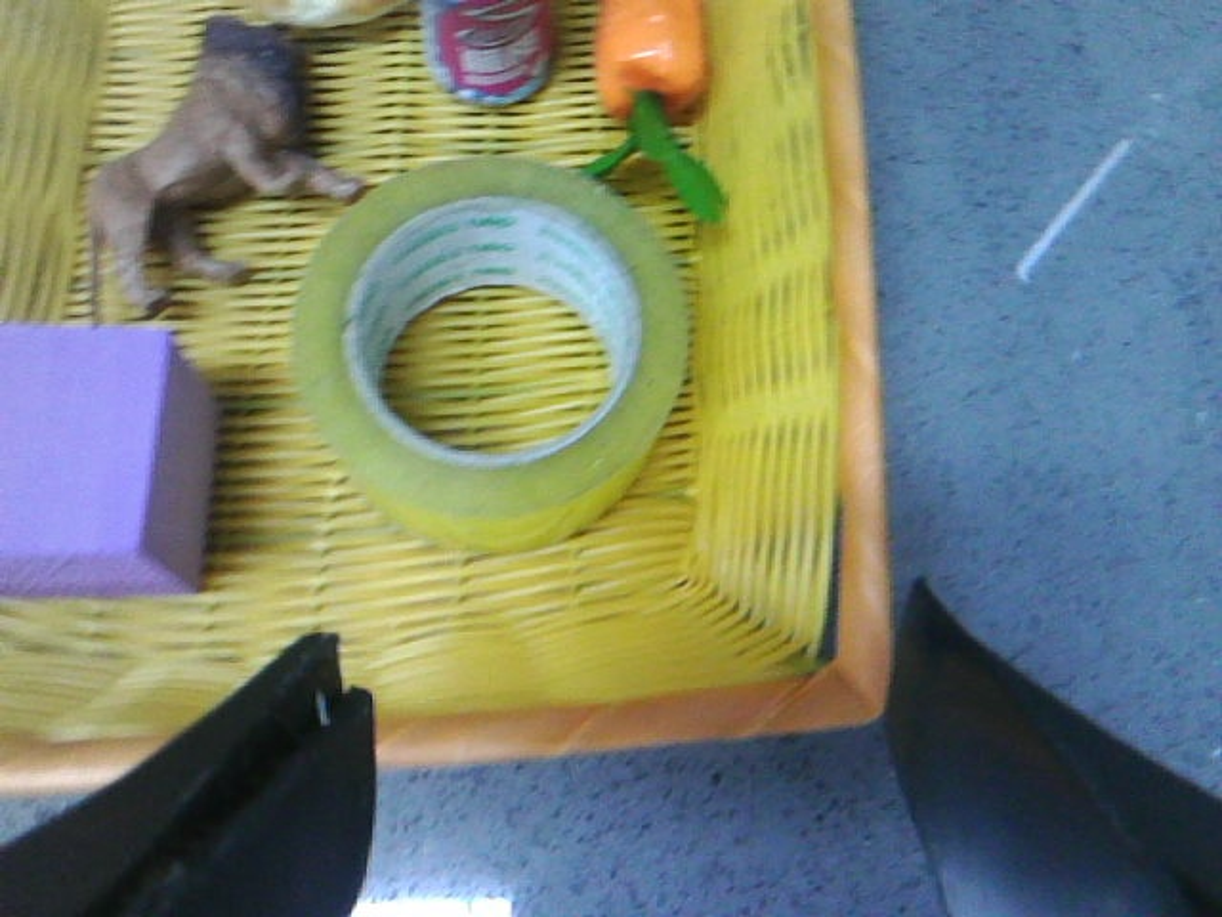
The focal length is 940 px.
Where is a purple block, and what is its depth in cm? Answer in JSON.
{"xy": [107, 419], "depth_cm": 23.7}
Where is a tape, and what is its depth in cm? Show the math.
Pixel: (443, 230)
Edges: (398, 520), (574, 170)
Size in pixels = √((574 − 398)² + (520 − 170)²) = 392 px
Real size ≈ 11.7 cm
Distance from the camera = focal length × real size / size in pixels = 940 × 11.7 / 392 = 28.1 cm
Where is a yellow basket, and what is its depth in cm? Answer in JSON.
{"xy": [673, 625], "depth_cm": 27.2}
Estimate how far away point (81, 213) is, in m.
0.327
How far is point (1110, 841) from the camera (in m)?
0.068
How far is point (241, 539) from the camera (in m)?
0.290
